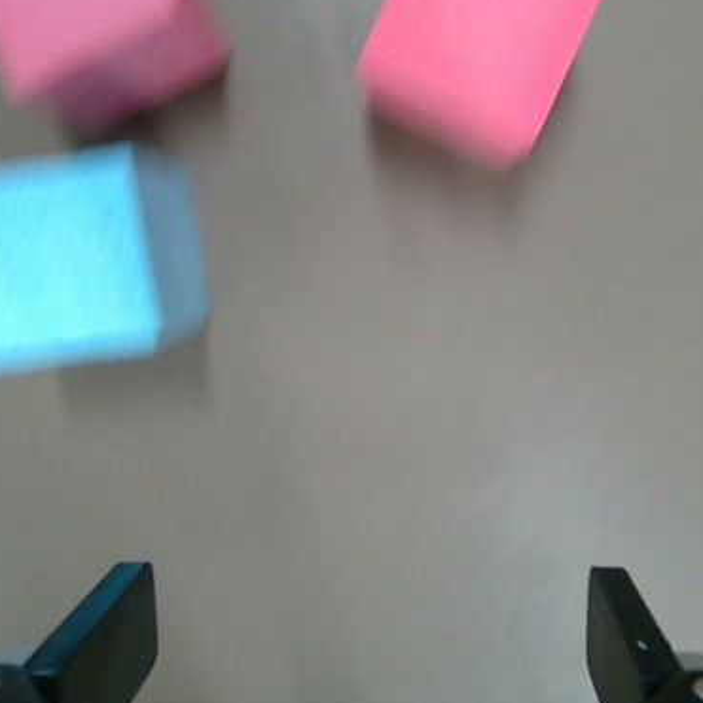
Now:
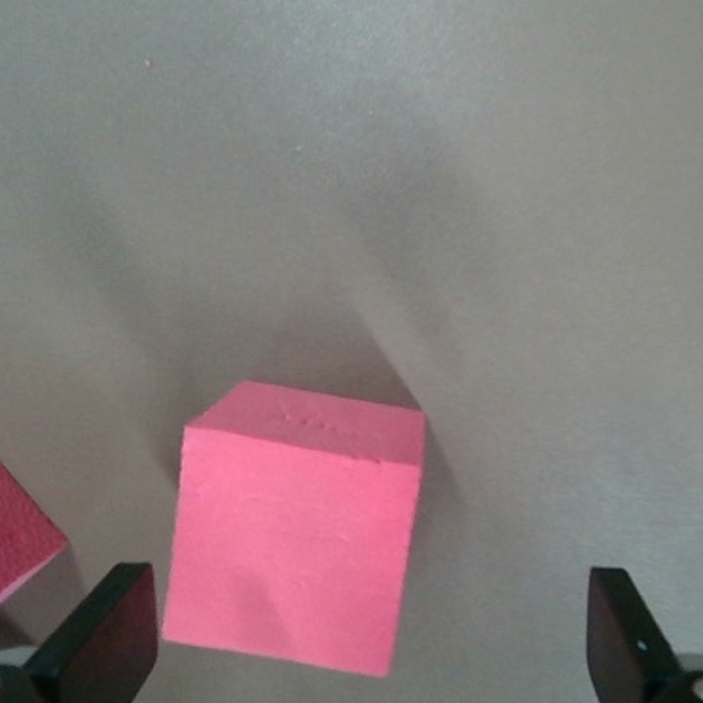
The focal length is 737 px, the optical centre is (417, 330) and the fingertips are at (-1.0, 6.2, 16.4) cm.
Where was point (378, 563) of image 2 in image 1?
[553, 47]
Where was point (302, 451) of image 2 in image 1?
out of view
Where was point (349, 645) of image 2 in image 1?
[510, 111]
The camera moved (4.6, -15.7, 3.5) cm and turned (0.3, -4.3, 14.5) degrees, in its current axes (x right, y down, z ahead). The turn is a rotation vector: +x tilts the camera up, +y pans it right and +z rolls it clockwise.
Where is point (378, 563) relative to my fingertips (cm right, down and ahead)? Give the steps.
In image 1: (553, 47)
Lens distortion: small
Corrected for the turn = (553, 47) rotated by (-0.3, 4.3, -14.5) degrees = (534, 15)
Parallax in y = 15 - 563 = -548 px
Pixels from centre = 15 - 330 = -315 px
Depth = (focal length * move down - pixels from centre * move ahead) / parallax = (737 * (-15.7) - (-315) * 3.5) / (-548) = (-11570.9 - (-1102.5)) / (-548) = -10468.4 / (-548) = 19.1 cm
Right of the camera = (x - centre x) * depth / focal length = (378 - 417) * 19.1 / 737 = -1.0 cm
Down from the camera = (y - centre y) * depth / focal length = (563 - 330) * 19.1 / 737 = 6.0 cm
From the fingertips = (right, down, depth) - fingertips = (-1.0, 6.0, 19.1) - (-1.0, 6.2, 16.4) = (0.0, -0.2, 2.7) cm
Would closing now pinch that exact spot? no
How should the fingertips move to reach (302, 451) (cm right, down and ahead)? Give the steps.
In image 1: out of view, so can't triangulate
Depth ~ 18.7 cm
Right of the camera = (x - centre x) * depth / focal length = (302 - 417) * 18.7 / 737 = -2.9 cm
Down from the camera = (y - centre y) * depth / focal length = (451 - 330) * 18.7 / 737 = 3.1 cm
From the fingertips = (right, down, depth) - fingertips = (-2.9, 3.1, 18.7) - (-1.0, 6.2, 16.4) = (-1.9, -3.1, 2.3) cm
Would closing now pinch that exact spot? no
